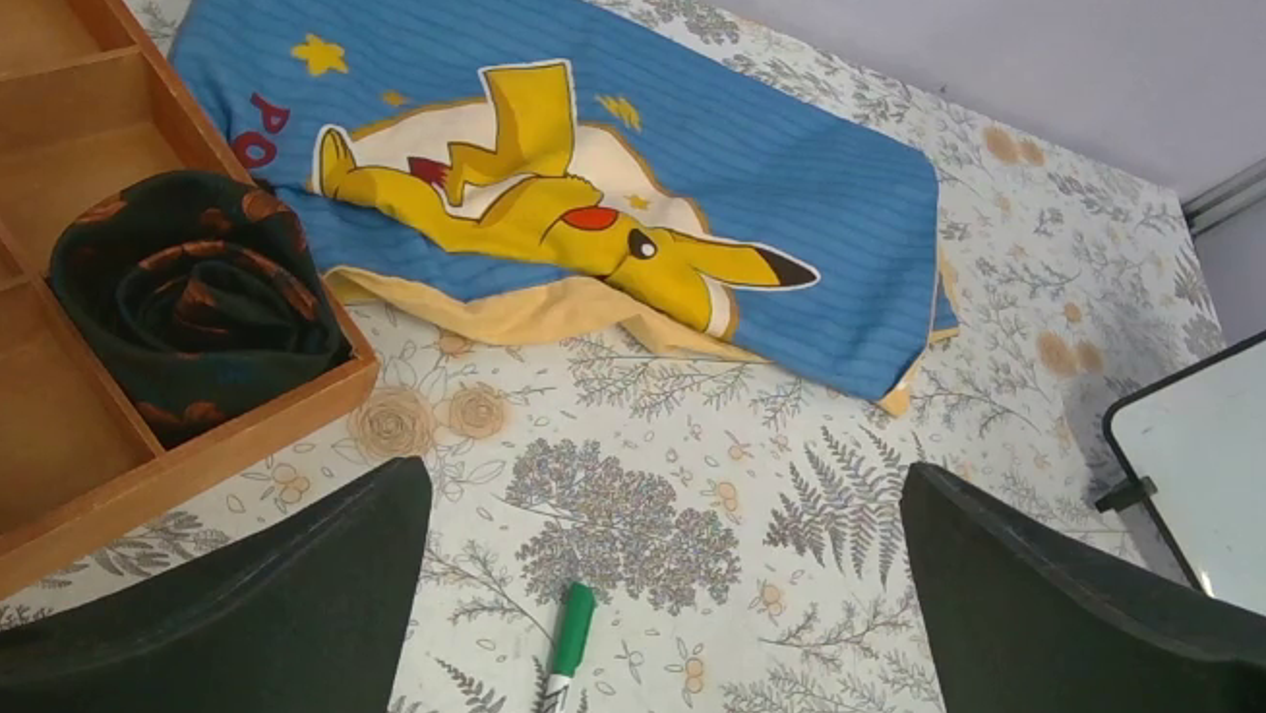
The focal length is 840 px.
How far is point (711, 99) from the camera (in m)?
0.557
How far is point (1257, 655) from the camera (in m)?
0.068
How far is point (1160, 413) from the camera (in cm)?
57.3
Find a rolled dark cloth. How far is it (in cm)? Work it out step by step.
Location: (196, 291)
Edges: (138, 183), (252, 410)
Apparent span = sqrt((252 - 138)^2 + (410 - 183)^2) = 254 px
Physical span: about 9.2 cm
Distance = focal length * physical span / apparent span = 840 * 9.2 / 254 = 30.4 cm
